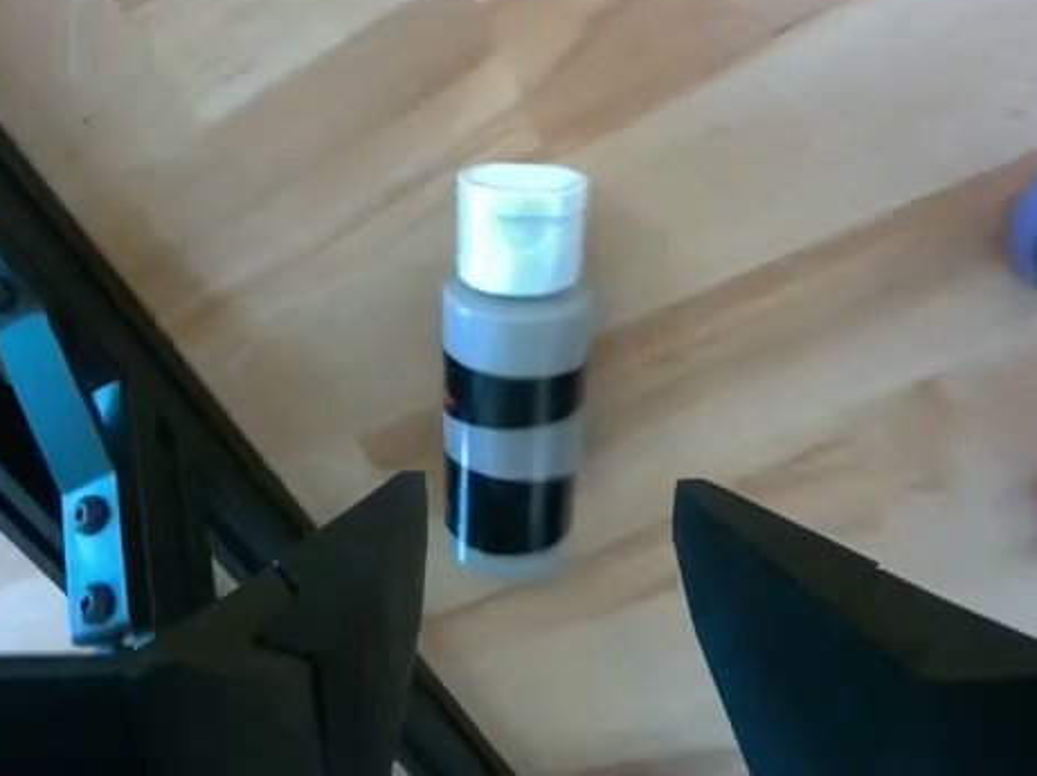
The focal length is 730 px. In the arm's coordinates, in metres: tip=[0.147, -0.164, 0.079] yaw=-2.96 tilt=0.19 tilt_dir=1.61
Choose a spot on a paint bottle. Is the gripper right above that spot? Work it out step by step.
Paint bottle: at (516, 293)
Where the gripper would land: (542, 358)
Error right in the image ≈ -0.006 m
Error up in the image ≈ 0.013 m
Image right, in the arm's axes = (cos(yaw), sin(yaw)) = (cos(-2.96), sin(-2.96)) = (-0.984, -0.181)
Image up, in the arm's axes = (-sin(yaw), cos(yaw)) = (0.181, -0.984)
Move = error right · image right + error up · image up = -0.006 · (-0.984, -0.181) + 0.013 · (0.181, -0.984) = (0.008, -0.012) m
Goal = tip + move = (0.147, -0.164) + (0.008, -0.012) = (0.155, -0.176) m
Length of the move = √(0.008² + (-0.012)²) = 0.014 m
Lined up (within 0.02 m)? 0.014 < 0.02, so yes
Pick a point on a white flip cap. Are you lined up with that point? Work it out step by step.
White flip cap: at (520, 201)
Where the gripper would land: (542, 358)
Error right in the image ≈ -0.005 m
Error up in the image ≈ 0.031 m
Image right, in the arm's axes = (cos(yaw), sin(yaw)) = (cos(-2.96), sin(-2.96)) = (-0.984, -0.181)
Image up, in the arm's axes = (-sin(yaw), cos(yaw)) = (0.181, -0.984)
Move = error right · image right + error up · image up = -0.005 · (-0.984, -0.181) + 0.031 · (0.181, -0.984) = (0.011, -0.030) m
Goal = tip + move = (0.147, -0.164) + (0.011, -0.030) = (0.158, -0.194) m
Length of the move = √(0.011² + (-0.030)²) = 0.032 m
Lined up (within 0.02 m)? 0.032 ≥ 0.02, so no
